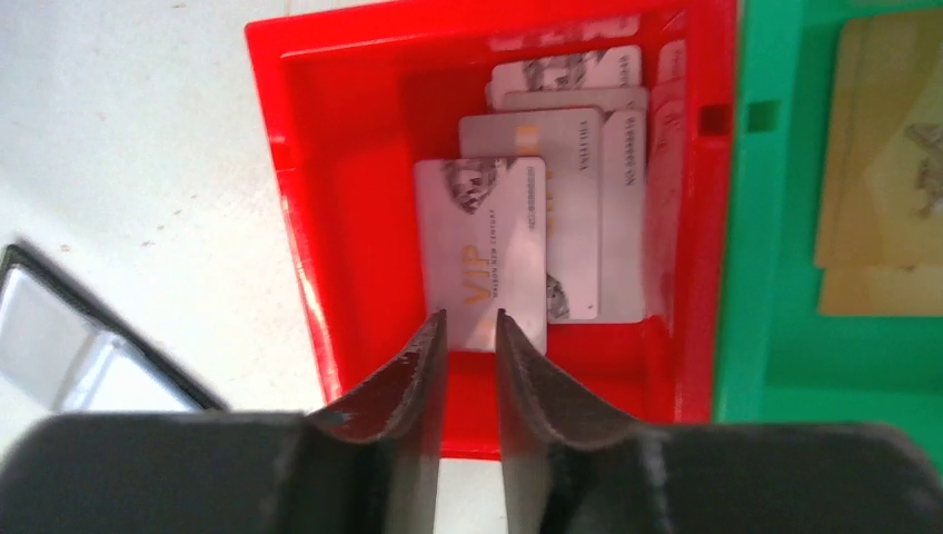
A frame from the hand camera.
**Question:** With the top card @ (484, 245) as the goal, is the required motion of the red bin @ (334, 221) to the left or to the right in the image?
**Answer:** right

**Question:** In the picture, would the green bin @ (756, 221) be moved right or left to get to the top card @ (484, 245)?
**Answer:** left

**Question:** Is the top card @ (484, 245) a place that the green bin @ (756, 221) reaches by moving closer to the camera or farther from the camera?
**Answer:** farther

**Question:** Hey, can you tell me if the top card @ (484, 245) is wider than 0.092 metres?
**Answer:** no

